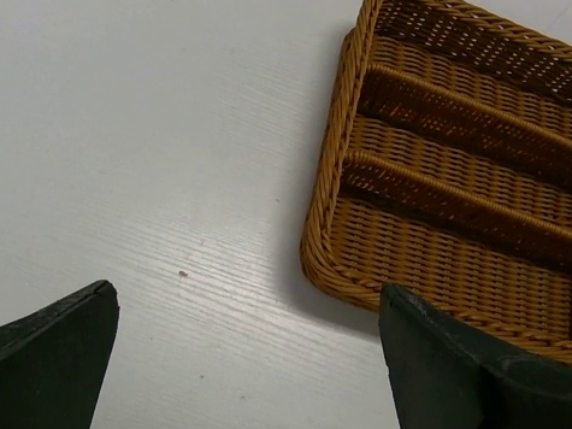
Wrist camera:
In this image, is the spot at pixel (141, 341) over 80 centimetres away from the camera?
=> No.
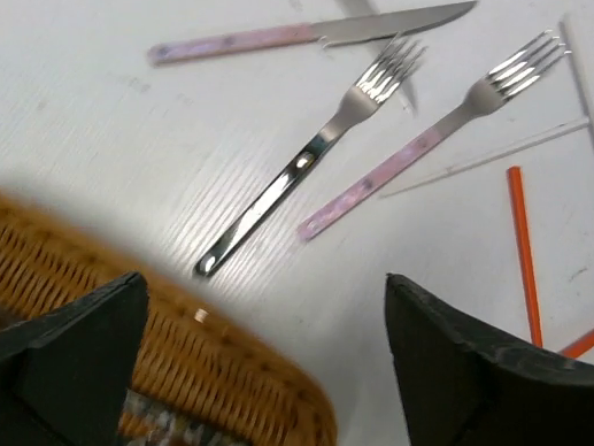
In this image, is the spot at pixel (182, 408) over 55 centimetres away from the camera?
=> No.
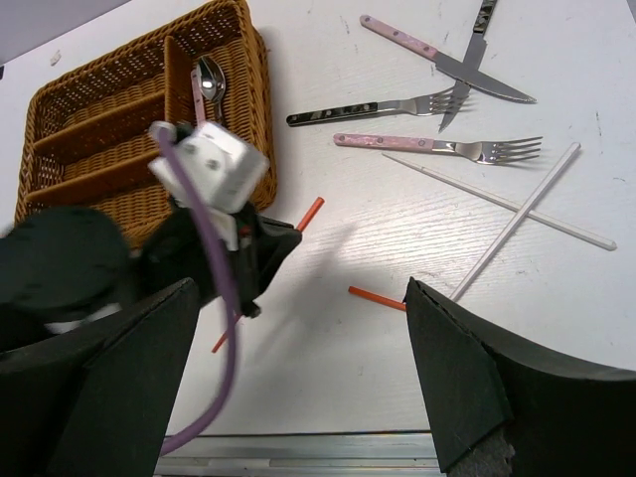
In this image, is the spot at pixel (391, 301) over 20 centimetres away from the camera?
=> Yes.
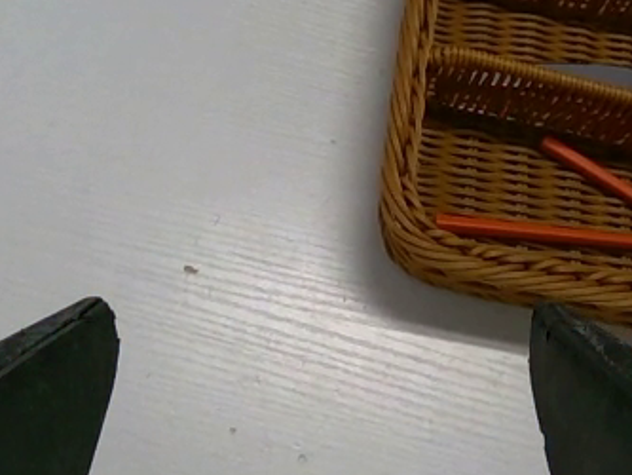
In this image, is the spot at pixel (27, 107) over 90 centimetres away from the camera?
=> No.
